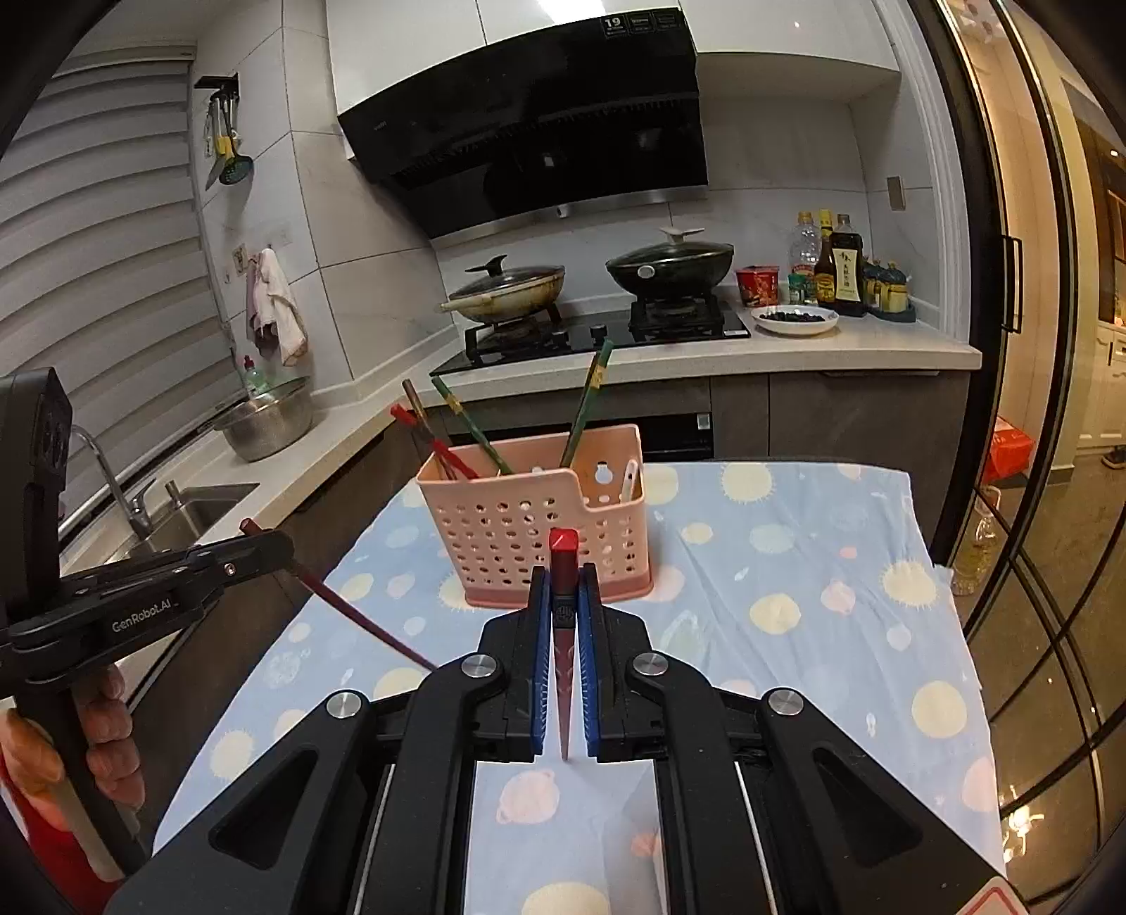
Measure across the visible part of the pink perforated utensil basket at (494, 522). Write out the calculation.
Physical size ≈ 17.7 cm
Edge pixels: (440, 532), (644, 509)
Size in pixels = √((644 − 440)² + (532 − 509)²) = 205 px
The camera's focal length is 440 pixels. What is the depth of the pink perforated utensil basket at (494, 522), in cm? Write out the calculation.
Depth = focal length × physical size ÷ size in pixels = 440 × 17.7 ÷ 205 = 38.0 cm
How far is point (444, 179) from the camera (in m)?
1.028
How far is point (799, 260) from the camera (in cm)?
103.6
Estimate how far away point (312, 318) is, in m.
0.901
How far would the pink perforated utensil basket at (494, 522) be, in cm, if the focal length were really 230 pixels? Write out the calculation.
Depth = focal length × physical size ÷ size in pixels = 230 × 17.7 ÷ 205 = 19.9 cm
